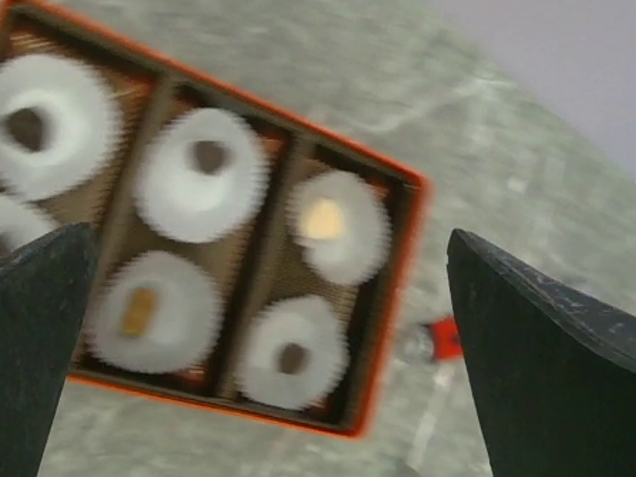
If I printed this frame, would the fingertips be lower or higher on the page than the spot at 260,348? higher
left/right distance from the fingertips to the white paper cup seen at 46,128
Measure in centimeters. left by 15 cm
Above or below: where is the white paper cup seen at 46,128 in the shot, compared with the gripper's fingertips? above
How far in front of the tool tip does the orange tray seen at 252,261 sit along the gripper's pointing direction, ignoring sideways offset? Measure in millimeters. 140 mm
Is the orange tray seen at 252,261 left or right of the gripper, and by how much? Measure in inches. left by 1 in
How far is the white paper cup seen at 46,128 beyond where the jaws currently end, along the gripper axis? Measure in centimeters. 18 cm
